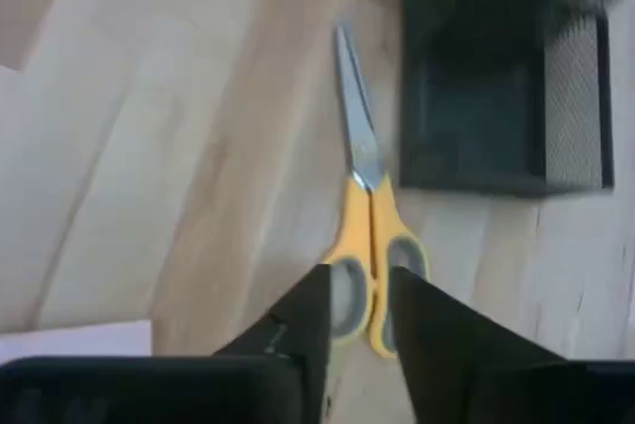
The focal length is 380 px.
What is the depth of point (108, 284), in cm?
18.3
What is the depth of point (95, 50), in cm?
18.9
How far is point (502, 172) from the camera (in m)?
0.248
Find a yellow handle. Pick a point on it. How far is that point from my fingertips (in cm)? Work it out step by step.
Where the fingertips would meet: at (361, 278), depth: about 10.9 cm
Yellow handle: at (348, 258), depth: about 21.7 cm
Forward = object depth - fingertip depth = 21.7 - 10.9 = 10.8 cm
Right of the fingertips: about 0.3 cm
Down from the fingertips: about 0.7 cm
Total distance = sqrt(forward^2 + right^2 + down^2) = sqrt(10.8^2 + 0.3^2 + 0.7^2) = 10.8 cm
